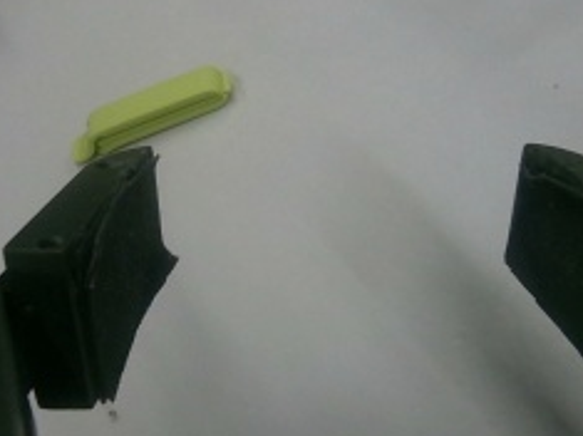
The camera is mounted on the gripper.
The camera is separated from the point at (455, 390) by 12.5 centimeters.
The picture puts the point at (217, 328) at a depth of 15.4 centimeters.
From where the picture was taken, the point at (122, 298) is about 8.2 centimeters away.
Depth comparison of the point at (8, 162) and the point at (452, 3): the farther is the point at (8, 162).
Seen from the camera, the point at (100, 135) lies at a depth of 19.0 centimeters.
The distance from the camera to the point at (346, 427) is 13.0 centimeters.
